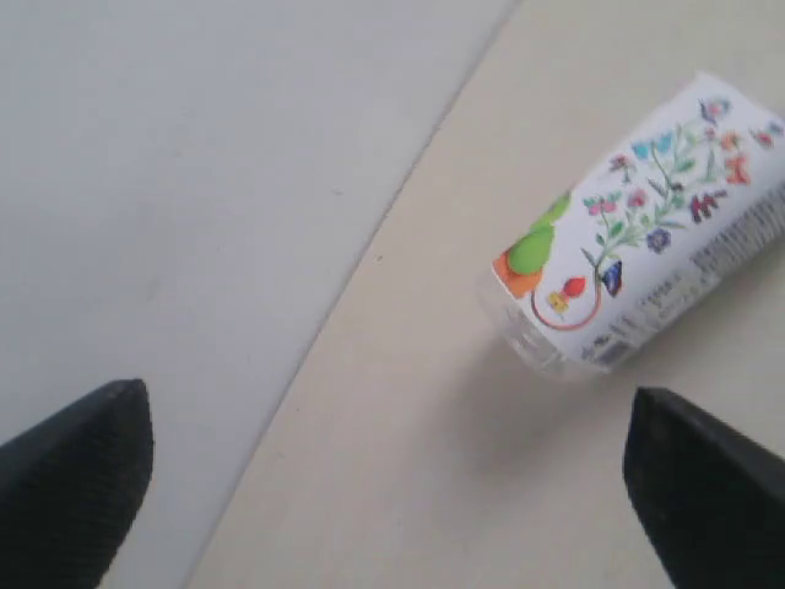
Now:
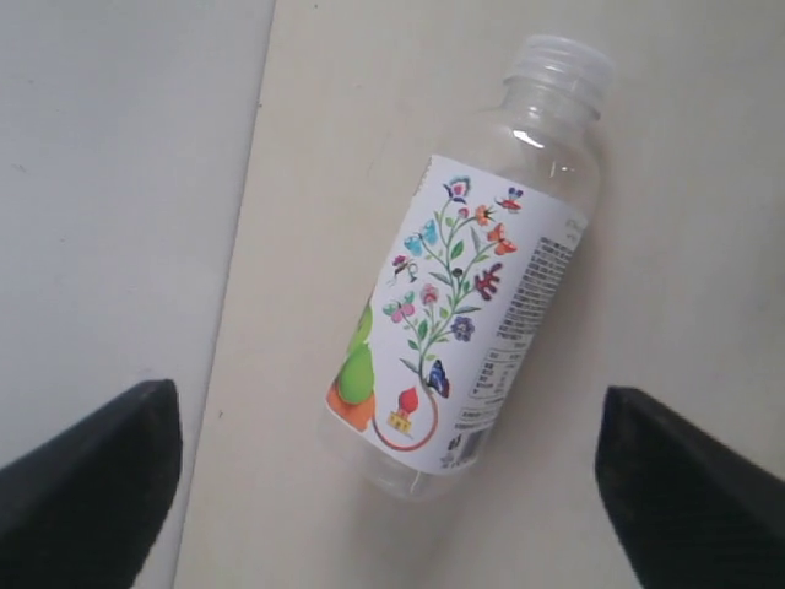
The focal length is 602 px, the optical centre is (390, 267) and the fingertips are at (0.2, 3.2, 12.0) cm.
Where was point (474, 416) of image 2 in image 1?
[630, 326]
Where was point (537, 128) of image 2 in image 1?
out of view
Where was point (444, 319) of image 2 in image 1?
[643, 226]
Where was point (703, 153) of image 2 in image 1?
out of view
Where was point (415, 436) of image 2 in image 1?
[567, 319]
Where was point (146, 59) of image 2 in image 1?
out of view
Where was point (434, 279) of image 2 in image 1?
[649, 186]
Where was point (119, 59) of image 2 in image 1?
out of view
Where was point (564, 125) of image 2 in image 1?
out of view
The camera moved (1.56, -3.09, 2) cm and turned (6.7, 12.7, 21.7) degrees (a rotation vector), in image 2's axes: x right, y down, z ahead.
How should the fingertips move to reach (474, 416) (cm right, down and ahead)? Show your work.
Match in image 1: (630, 326)
Lens distortion: small
Corrected for the turn = (630, 326) rotated by (-6.7, -12.7, -21.7) degrees = (507, 326)
Parallax in y = 326 − 416 = -90 px
Pixels from centre = 326 − 267 = 59 px
Depth = (focal length × move down − pixels from centre × move ahead) ÷ parallax = (602 × (-3.09) − 59 × 2) ÷ (-90) = (-1860.18 − 118) ÷ (-90) = -1978.18 ÷ (-90) = 22.0 cm
Right of the camera = (x − centre x) × depth ÷ focal length = (474 − 390) × 22.0 ÷ 602 = 3.1 cm
Down from the camera = (y − centre y) × depth ÷ focal length = (416 − 267) × 22.0 ÷ 602 = 5.4 cm
From the fingertips = (right, down, depth) − fingertips = (3.1, 5.4, 22.0) − (0.2, 3.2, 12.0) = (2.9, 2.2, 10.0) cm
Is that point where the fingertips would close? no
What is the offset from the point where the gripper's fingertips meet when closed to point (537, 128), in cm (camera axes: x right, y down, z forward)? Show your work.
Match in image 1: out of view, so can't triangulate
Depth ≈ 22.0 cm
Right of the camera = (x − centre x) × depth ÷ focal length = (537 − 390) × 22.0 ÷ 602 = 5.4 cm
Down from the camera = (y − centre y) × depth ÷ focal length = (128 − 267) × 22.0 ÷ 602 = -5.1 cm
From the fingertips = (right, down, depth) − fingertips = (5.4, -5.1, 22.0) − (0.2, 3.2, 12.0) = (5.2, -8.3, 10.0) cm
Is that point where the fingertips would close? no
